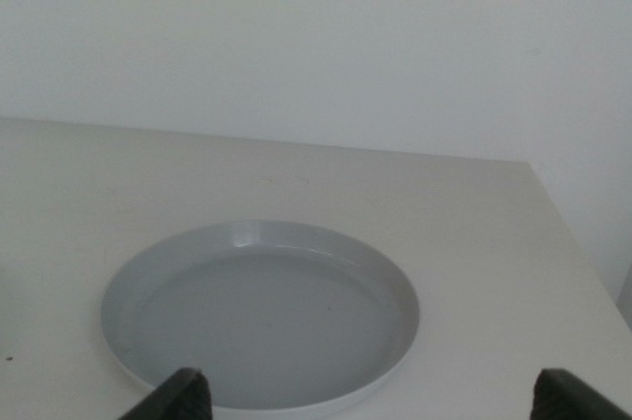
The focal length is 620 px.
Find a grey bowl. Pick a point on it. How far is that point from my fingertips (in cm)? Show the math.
Where the fingertips would meet: at (377, 408), depth ≈ 11.9 cm
Grey bowl: at (270, 304), depth ≈ 40.4 cm
Forward = object depth − fingertip depth = 40.4 − 11.9 = 28.5 cm
Right of the fingertips ≈ -5.4 cm
Down from the fingertips ≈ 0.8 cm
Distance = √(forward² + right² + down²) = √(28.5² + (-5.4)² + 0.8²) = 29.0 cm
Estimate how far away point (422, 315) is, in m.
0.411
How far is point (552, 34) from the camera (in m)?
0.586
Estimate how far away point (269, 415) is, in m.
0.304
